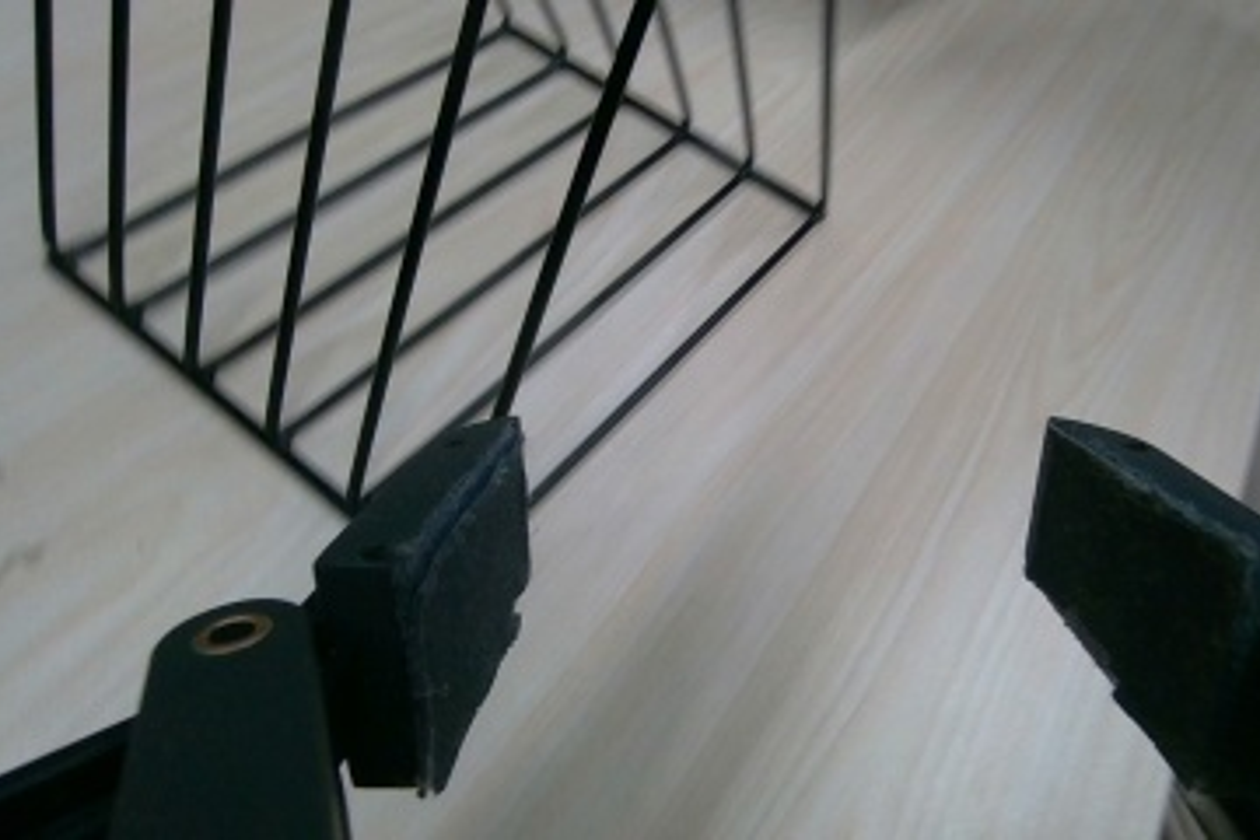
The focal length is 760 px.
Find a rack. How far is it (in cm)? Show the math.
Location: (246, 278)
Opposite edges: (50, 255), (785, 255)
Size in the image = 785 - 50 = 735 px
Real size ~ 22.7 cm
Distance from the camera = focal length * real size / size in the image = 760 * 22.7 / 735 = 23.5 cm
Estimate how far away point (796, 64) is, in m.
0.34
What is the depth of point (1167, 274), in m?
0.31
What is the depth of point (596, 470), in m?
0.22
